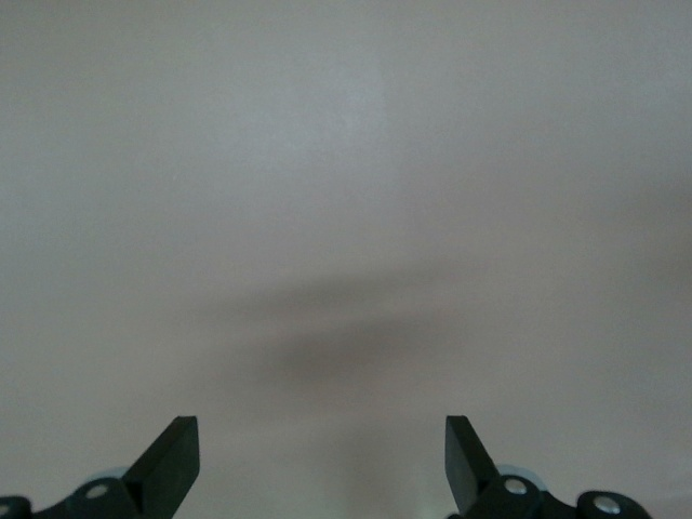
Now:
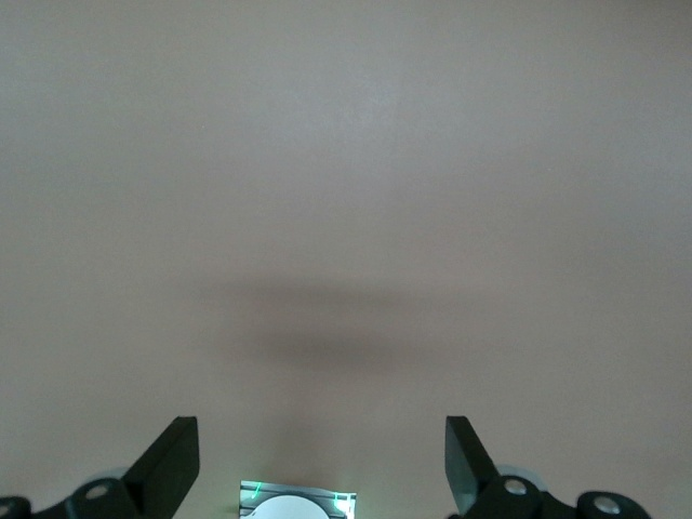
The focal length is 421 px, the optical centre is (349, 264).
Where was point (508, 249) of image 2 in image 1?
[544, 220]
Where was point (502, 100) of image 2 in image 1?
[490, 60]
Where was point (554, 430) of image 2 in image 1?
[649, 400]
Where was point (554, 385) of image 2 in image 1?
[635, 351]
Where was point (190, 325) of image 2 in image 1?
[222, 408]
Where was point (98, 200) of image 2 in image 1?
[80, 302]
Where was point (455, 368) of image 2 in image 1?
[524, 365]
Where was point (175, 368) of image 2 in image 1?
[219, 459]
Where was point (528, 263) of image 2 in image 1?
[569, 228]
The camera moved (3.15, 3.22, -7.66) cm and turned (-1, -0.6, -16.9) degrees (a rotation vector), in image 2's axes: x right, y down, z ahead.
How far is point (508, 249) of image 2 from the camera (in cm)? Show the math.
In image 1: (544, 220)
Lens distortion: small
With the camera's turn undone = (544, 220) rotated by (1, 0.6, 16.9) degrees = (555, 272)
Parallax in x = 555 - 508 = 47 px
Pixels from centre = 555 - 349 = 206 px
Depth = (focal length * move right - pixels from centre * move ahead) / parallax = (421 * 3.15 - 206 * (-7.66)) / 47 = (1326.15 - (-1577.96)) / 47 = 2904.11 / 47 = 61.8 cm
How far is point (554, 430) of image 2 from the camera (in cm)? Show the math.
In image 1: (649, 400)
Lens distortion: small
With the camera's turn undone = (649, 400) rotated by (1, 0.6, 16.9) degrees = (602, 475)
Parallax in x = 602 - 554 = 48 px
Pixels from centre = 602 - 349 = 253 px
Depth = (focal length * move right - pixels from centre * move ahead) / parallax = (421 * 3.15 - 253 * (-7.66)) / 48 = (1326.15 - (-1937.98)) / 48 = 3264.13 / 48 = 68.0 cm
